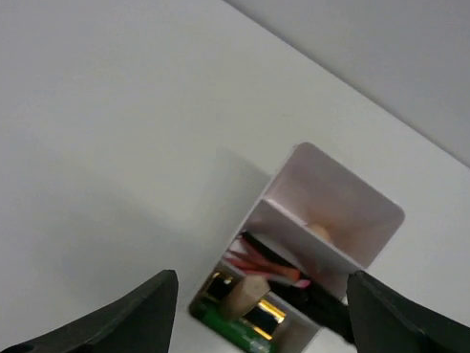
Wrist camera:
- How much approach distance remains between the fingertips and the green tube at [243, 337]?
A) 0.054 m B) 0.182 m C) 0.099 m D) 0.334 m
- A)
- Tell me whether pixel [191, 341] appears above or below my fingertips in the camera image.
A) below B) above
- A)
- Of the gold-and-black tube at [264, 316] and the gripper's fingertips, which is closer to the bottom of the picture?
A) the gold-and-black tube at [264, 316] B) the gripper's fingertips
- A)
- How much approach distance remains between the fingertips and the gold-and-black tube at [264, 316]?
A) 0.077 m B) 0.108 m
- A)
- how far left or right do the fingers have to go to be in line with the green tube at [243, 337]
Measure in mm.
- 18 mm to the left.
